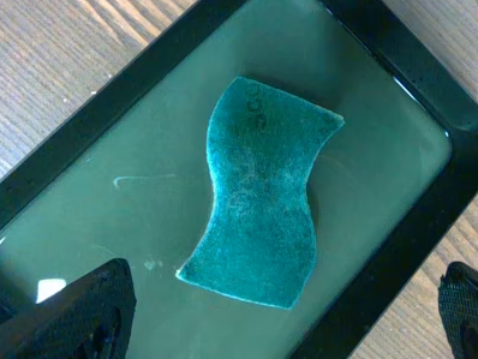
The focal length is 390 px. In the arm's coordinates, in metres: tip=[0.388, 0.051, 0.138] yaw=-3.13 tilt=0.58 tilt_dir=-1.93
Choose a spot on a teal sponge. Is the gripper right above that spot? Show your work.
Teal sponge: at (262, 194)
Where the gripper would land: (234, 225)
Offset right in the image ~ 0.014 m
Offset up in the image ~ 0.017 m
Image right, in the arm's axes = (cos(yaw), sin(yaw)) = (cos(-3.13), sin(-3.13)) = (-1.000, -0.012)
Image up, in the arm's axes = (-sin(yaw), cos(yaw)) = (0.012, -1.000)
Move = offset right * image right + offset up * image up = 0.014 * (-1.000, -0.012) + 0.017 * (0.012, -1.000) = (-0.014, -0.017) m
Target = tip + move = (0.388, 0.051) + (-0.014, -0.017) = (0.374, 0.034) m
Distance to move = sqrt((-0.014)**2 + (-0.017)**2) = 0.022 m
Lined up (within 0.02 m)? 0.022 >= 0.02, so no
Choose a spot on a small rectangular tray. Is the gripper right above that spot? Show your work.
Small rectangular tray: at (465, 136)
Where the gripper would land: (234, 225)
Offset right in the image ~ 0.150 m
Offset up in the image ~ 0.053 m
Image right, in the arm's axes = (cos(yaw), sin(yaw)) = (cos(-3.13), sin(-3.13)) = (-1.000, -0.012)
Image up, in the arm's axes = (-sin(yaw), cos(yaw)) = (0.012, -1.000)
Move = offset right * image right + offset up * image up = 0.150 * (-1.000, -0.012) + 0.053 * (0.012, -1.000) = (-0.149, -0.055) m
Target = tip + move = (0.388, 0.051) + (-0.149, -0.055) = (0.239, -0.004) m
Distance to move = sqrt((-0.149)**2 + (-0.055)**2) = 0.159 m
Lined up (within 0.02 m)? 0.159 >= 0.02, so no
